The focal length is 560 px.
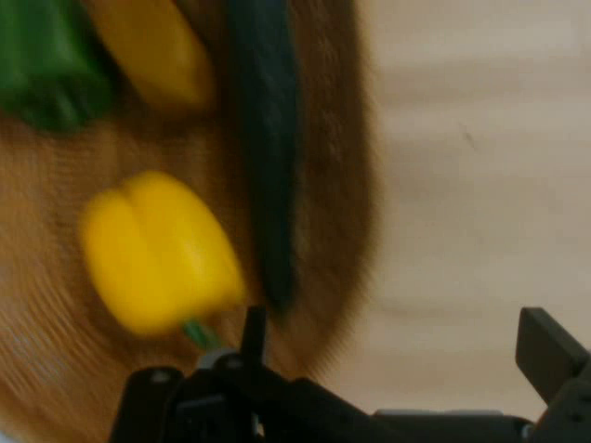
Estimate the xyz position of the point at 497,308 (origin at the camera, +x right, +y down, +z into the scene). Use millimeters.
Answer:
(122, 53, 340)

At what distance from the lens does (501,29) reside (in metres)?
0.353

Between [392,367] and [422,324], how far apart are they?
3.2cm

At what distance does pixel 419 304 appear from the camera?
0.347m

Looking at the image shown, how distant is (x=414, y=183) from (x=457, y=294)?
74 millimetres

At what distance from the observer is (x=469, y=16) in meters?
0.356

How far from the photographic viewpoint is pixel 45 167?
1.151 ft

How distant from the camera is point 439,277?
0.347 m

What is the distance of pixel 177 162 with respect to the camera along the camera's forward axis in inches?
13.38

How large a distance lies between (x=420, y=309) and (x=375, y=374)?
4.9 cm

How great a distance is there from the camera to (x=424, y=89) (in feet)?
1.172

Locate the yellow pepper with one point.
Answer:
(158, 252)

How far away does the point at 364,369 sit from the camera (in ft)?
1.142

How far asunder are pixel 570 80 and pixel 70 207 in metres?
0.316

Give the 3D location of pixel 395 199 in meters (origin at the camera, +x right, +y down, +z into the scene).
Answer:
(0.063, -0.014, 0.356)
